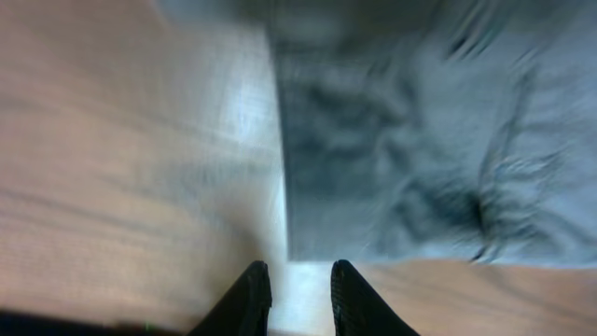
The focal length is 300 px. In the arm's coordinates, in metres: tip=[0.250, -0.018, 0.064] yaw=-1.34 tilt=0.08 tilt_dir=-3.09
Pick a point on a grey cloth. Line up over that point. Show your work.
Grey cloth: pixel (438, 90)
Going straight down, the gripper lands at: (301, 158)
Gap right in the picture ≈ 0.062 m
Gap up in the picture ≈ 0.038 m
Picture right, in the arm's axes = (cos(yaw), sin(yaw)) = (cos(-1.34), sin(-1.34)) = (0.229, -0.973)
Picture up, in the arm's axes = (-sin(yaw), cos(yaw)) = (0.973, 0.229)
Move = gap right × picture right + gap up × picture up = 0.062 × (0.229, -0.973) + 0.038 × (0.973, 0.229) = (0.051, -0.052) m
New position = tip + move = (0.250, -0.018) + (0.051, -0.052) = (0.301, -0.070) m
Length of the move = √(0.051² + (-0.052)²) = 0.073 m
Already lined up (within 0.02 m)? 0.073 ≥ 0.02, so no
